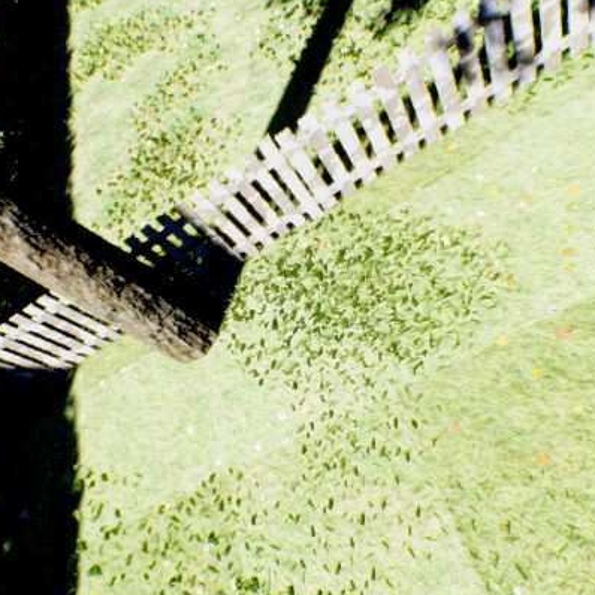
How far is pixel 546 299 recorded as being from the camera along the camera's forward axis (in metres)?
4.26

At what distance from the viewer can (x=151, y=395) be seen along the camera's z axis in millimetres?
5963

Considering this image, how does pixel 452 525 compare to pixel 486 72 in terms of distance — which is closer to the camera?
pixel 452 525

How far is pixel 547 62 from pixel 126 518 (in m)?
6.76

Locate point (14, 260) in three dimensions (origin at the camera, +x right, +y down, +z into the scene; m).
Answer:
(-2.45, -0.30, 4.13)

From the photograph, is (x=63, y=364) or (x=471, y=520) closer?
(x=471, y=520)

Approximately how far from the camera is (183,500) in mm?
5050

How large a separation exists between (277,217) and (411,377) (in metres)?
2.51

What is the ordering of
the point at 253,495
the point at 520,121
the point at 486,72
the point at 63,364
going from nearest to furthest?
the point at 253,495
the point at 520,121
the point at 486,72
the point at 63,364

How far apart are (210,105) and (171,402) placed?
17.4 ft

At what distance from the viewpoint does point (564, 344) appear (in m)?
4.02

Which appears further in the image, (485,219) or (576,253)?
(485,219)

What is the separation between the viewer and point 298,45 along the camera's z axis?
312 inches

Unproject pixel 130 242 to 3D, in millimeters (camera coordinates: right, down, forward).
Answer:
(-1893, -601, 5447)

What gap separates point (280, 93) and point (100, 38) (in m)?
7.34

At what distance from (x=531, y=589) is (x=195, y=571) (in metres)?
3.04

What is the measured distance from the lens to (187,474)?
17.0 ft

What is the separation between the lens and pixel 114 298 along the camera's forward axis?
475 cm

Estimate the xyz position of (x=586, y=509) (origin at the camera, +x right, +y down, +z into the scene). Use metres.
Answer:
(2.11, 1.55, 3.43)

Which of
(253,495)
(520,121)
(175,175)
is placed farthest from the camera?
(175,175)

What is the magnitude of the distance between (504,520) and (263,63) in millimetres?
7542

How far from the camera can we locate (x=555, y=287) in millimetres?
4271

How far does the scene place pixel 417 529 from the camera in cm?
387
